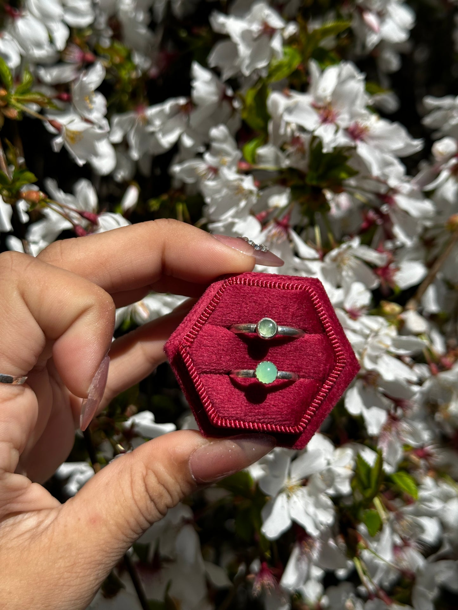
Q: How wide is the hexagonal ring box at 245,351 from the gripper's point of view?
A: 2.0 inches
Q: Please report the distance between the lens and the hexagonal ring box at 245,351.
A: 7.9 inches
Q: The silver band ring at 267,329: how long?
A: 0.7 inches
